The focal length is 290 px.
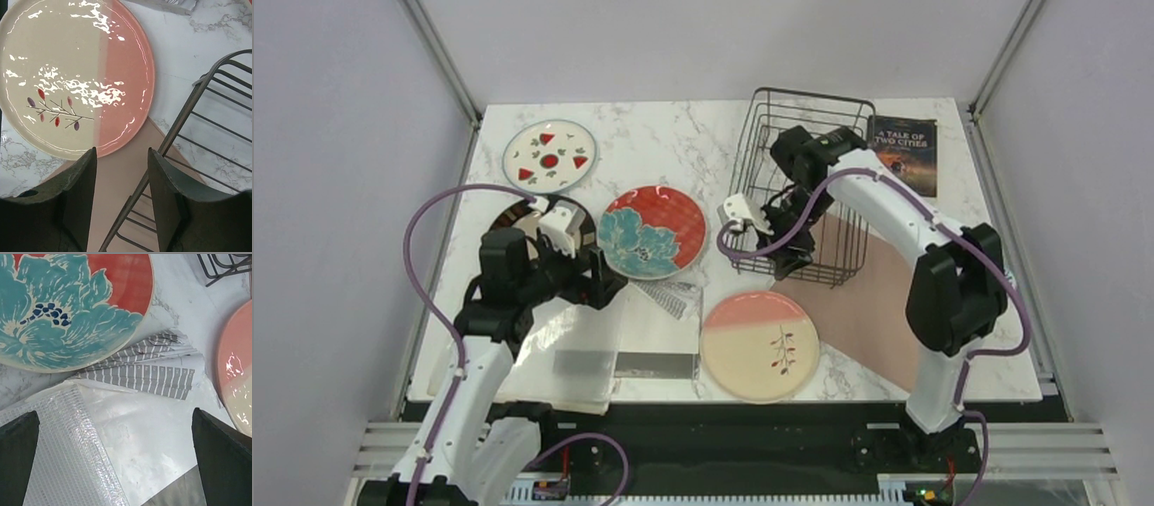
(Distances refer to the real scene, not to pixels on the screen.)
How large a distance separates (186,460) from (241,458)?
0.214 metres

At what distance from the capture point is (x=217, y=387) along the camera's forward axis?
33.3 centimetres

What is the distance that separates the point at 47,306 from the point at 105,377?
0.299 ft

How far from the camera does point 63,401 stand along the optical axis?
26.4cm

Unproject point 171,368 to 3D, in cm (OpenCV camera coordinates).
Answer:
(4.5, -1.1, 28.7)

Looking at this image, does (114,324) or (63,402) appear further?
(114,324)

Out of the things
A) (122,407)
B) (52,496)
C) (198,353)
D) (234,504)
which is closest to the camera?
(234,504)

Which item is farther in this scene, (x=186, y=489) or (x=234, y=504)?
(x=186, y=489)

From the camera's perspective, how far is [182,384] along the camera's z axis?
29.3cm

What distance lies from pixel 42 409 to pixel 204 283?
247 mm

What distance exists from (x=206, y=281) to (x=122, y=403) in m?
0.195

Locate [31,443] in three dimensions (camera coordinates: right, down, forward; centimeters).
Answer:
(-4.5, 3.0, 13.5)

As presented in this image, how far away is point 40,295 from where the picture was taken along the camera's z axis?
0.931 feet

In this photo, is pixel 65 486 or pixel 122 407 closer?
pixel 65 486

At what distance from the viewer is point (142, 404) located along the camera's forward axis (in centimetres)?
28.9

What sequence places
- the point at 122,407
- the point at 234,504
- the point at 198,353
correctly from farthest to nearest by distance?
the point at 198,353 → the point at 122,407 → the point at 234,504

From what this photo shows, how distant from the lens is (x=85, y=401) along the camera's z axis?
27.2 cm

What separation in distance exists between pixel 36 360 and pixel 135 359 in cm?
9.6

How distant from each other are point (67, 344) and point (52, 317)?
0.032 m

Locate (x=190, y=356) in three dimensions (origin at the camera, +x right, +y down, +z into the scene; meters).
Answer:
(0.065, -0.024, 0.298)

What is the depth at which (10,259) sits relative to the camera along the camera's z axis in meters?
0.281

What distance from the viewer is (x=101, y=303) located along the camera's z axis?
299 mm

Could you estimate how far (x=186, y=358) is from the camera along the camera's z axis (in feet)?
0.973
